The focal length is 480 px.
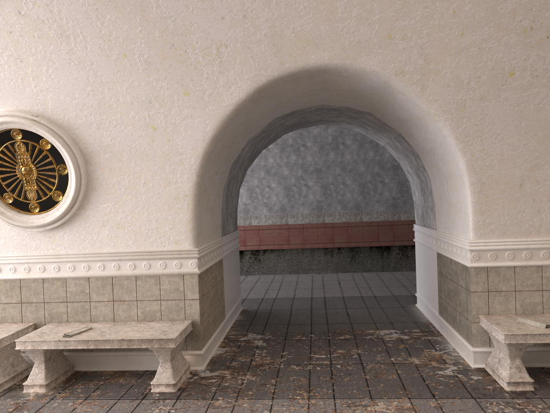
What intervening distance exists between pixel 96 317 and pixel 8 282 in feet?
3.32

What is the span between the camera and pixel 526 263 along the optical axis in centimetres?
454

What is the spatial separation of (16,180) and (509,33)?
5042mm

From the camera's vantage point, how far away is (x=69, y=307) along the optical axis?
16.3 feet

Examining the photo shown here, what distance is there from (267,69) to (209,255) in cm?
219

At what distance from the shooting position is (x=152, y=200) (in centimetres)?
480

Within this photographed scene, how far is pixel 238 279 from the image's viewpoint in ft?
23.8

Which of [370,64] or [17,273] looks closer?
[370,64]

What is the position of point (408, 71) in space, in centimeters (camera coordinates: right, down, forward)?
(116, -117, 415)

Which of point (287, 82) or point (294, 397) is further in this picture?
point (287, 82)

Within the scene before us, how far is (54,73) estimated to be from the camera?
170 inches

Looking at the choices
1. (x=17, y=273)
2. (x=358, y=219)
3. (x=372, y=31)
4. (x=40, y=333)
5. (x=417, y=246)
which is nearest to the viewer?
(x=372, y=31)

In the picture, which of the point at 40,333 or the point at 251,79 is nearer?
the point at 251,79

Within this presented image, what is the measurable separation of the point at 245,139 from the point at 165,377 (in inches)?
114

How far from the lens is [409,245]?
12.8 m

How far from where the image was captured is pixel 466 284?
474 cm

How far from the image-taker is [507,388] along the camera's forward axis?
405 centimetres

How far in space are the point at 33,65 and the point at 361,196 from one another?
9598 mm

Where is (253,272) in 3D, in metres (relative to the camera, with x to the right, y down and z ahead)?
(-0.60, 1.83, 13.16)

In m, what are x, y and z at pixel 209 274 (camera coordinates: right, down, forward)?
(-0.73, 0.76, 5.32)

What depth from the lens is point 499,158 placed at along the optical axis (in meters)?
4.45

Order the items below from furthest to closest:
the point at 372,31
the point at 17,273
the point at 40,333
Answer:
the point at 17,273, the point at 40,333, the point at 372,31

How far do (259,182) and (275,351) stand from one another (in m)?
7.84
